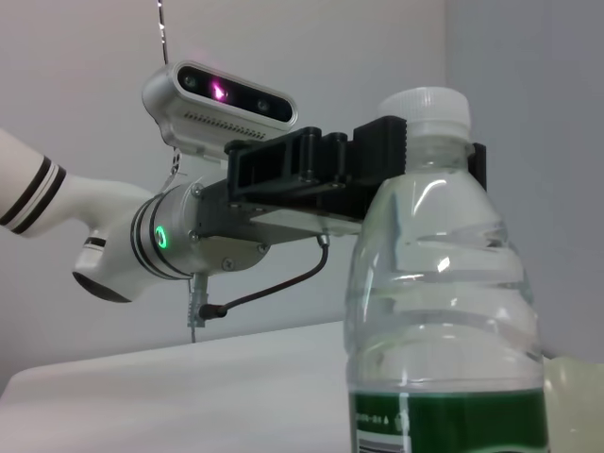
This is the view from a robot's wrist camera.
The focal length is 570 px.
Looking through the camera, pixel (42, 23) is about 66 centimeters away.
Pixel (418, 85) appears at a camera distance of 84 centimeters.
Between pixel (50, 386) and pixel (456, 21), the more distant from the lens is pixel (456, 21).
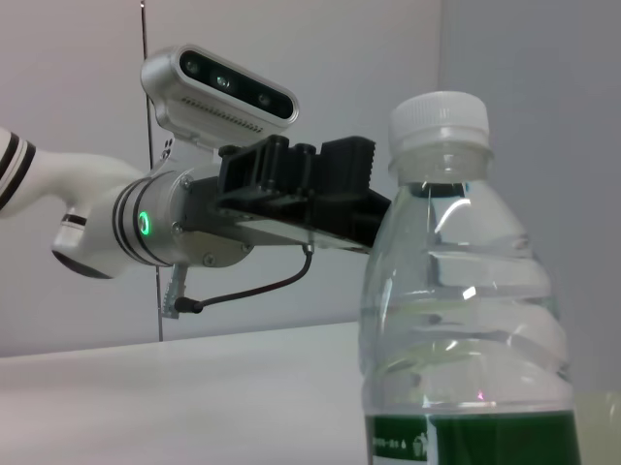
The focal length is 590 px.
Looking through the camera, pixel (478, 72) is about 77 centimeters away.
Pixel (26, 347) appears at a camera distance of 73 centimeters.
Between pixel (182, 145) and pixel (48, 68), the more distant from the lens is pixel (48, 68).
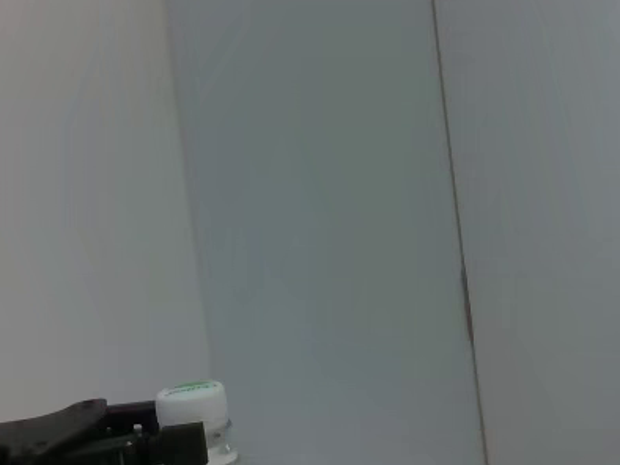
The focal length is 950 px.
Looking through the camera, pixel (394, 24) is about 70 centimeters away.
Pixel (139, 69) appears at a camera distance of 95 centimeters.
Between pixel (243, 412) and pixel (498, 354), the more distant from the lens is pixel (243, 412).
